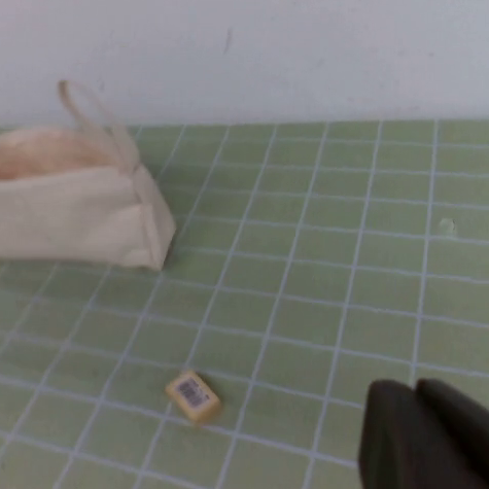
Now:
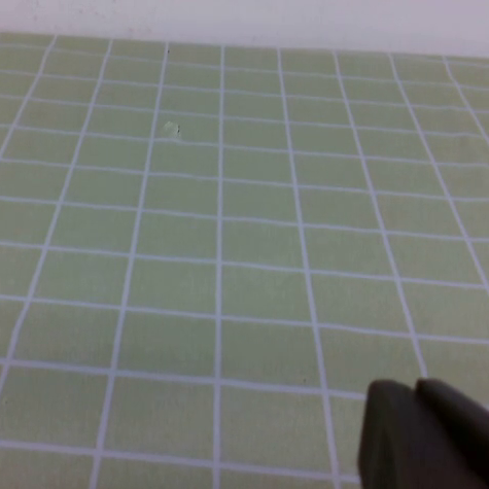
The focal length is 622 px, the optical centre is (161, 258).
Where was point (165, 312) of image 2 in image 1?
hidden
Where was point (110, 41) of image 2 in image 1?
[379, 124]
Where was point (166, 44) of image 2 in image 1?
[435, 123]
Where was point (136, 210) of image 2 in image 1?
[415, 316]
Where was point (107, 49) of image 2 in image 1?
[377, 134]
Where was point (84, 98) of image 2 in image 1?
[360, 192]
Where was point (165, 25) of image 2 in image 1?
[435, 105]
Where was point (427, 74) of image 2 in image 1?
out of view
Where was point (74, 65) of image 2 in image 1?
[348, 155]
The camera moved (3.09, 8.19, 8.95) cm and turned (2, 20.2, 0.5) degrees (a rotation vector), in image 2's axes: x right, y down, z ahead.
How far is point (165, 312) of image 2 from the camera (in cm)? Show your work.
Same point in image 1: hidden, so can't triangulate
Depth by eye ≈ 31.5 cm
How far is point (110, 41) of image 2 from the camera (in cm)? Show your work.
Same point in image 1: (379, 124)
Lens distortion: small
Corrected for the turn = (379, 124) rotated by (-2, -20.2, -0.5) degrees = (150, 153)
Disparity in y = 153 − 41 = 112 px
Pixels from centre = 153 − 258 = -105 px
Depth = (focal length × move down − pixels from centre × move ahead) / disparity = (622 × 8.19 − (-105) × 8.95) / 112 = (5094.18 − (-939.75)) / 112 = 6033.93 / 112 = 53.9 cm
